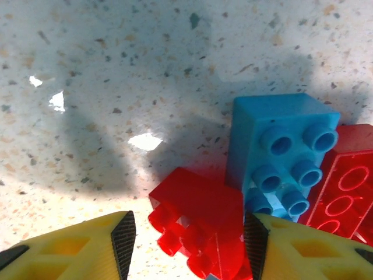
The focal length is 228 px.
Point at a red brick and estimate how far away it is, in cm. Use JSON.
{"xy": [204, 221], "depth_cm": 7.8}
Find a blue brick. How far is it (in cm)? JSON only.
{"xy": [280, 151], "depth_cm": 7.7}
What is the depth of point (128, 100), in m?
0.080
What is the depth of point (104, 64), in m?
0.072
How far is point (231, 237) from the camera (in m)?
0.085
